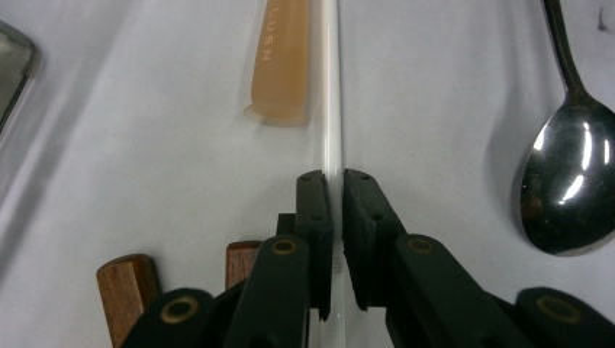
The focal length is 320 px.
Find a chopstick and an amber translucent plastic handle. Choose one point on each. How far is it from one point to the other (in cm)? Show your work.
Chopstick: at (332, 109), depth ≈ 11.4 cm
Amber translucent plastic handle: at (282, 65), depth ≈ 10.5 cm
Offset across the image ≈ 2.2 cm
Depth offset = 11.4 - 10.5 = 0.9 cm
Total distance = √(offset across the image² + depth offset²) = √(2.2² + 0.9²) = 2.4 cm
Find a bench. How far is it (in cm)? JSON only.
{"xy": [145, 145], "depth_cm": 11.7}
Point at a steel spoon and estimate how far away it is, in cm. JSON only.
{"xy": [573, 181], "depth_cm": 9.7}
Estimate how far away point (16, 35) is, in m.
0.114
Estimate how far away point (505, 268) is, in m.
0.107
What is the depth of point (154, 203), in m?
0.114
